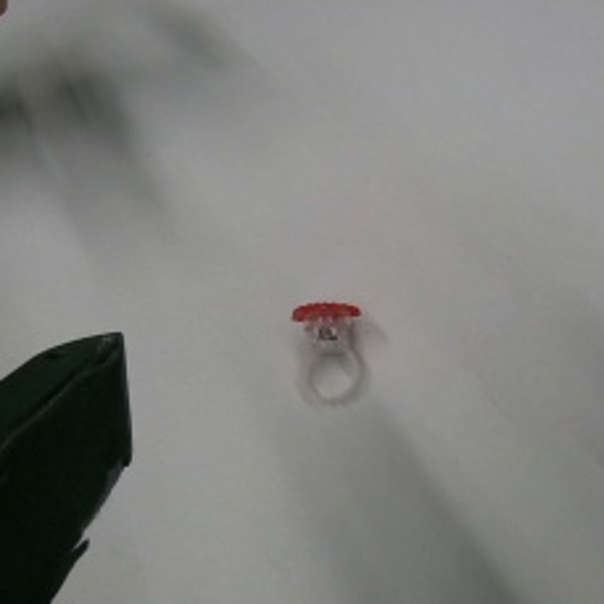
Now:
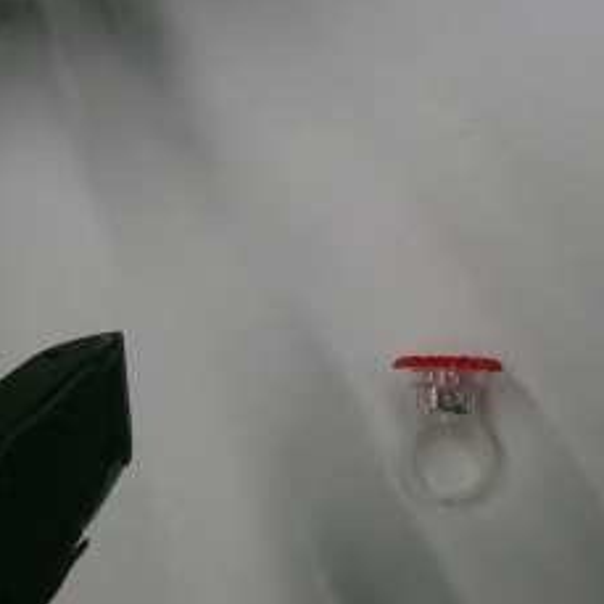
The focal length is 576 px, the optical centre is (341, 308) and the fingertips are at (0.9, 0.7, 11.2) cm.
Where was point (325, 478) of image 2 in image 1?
[251, 398]
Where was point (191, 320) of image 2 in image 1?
[154, 314]
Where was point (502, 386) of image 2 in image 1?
[363, 325]
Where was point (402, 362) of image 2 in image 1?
[296, 313]
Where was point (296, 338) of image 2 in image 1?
[229, 313]
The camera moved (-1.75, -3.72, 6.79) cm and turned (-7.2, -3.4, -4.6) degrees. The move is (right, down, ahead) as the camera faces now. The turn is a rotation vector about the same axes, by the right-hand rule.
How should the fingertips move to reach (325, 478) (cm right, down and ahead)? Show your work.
Match in image 1: (251, 398)
Lens distortion: small
With the camera's turn undone = (251, 398) rotated by (7.2, 3.4, 4.6) degrees = (283, 319)
Parallax in y = 319 - 478 = -159 px
Pixels from centre = 319 - 308 = 11 px
Depth = (focal length * move down - pixels from centre * move ahead) / parallax = (576 * (-3.72) - 11 * 6.79) / (-159) = (-2142.72 - 74.69) / (-159) = -2217.41 / (-159) = 13.9 cm
Right of the camera = (x - centre x) * depth / focal length = (325 - 341) * 13.9 / 576 = -0.4 cm
Down from the camera = (y - centre y) * depth / focal length = (478 - 308) * 13.9 / 576 = 4.1 cm
Offset = (right, down, depth) - fingertips = (-0.4, 4.1, 13.9) - (0.9, 0.7, 11.2) = (-1.3, 3.4, 2.7) cm
Between the fingers? no
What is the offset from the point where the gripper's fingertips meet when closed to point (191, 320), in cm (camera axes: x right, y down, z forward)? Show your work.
Match in image 1: (154, 314)
Lens distortion: small
With the camera's turn undone = (154, 314) rotated by (7.2, 3.4, 4.6) degrees = (193, 228)
Parallax in y = 228 - 320 = -92 px
Pixels from centre = 228 - 308 = -80 px
Depth = (focal length * move down - pixels from centre * move ahead) / parallax = (576 * (-3.72) - (-80) * 6.79) / (-92) = (-2142.72 - (-543.2)) / (-92) = -1599.52 / (-92) = 17.4 cm
Right of the camera = (x - centre x) * depth / focal length = (191 - 341) * 17.4 / 576 = -4.5 cm
Down from the camera = (y - centre y) * depth / focal length = (320 - 308) * 17.4 / 576 = 0.4 cm
Offset = (right, down, depth) - fingertips = (-4.5, 0.4, 17.4) - (0.9, 0.7, 11.2) = (-5.4, -0.3, 6.2) cm
Between the fingers? no
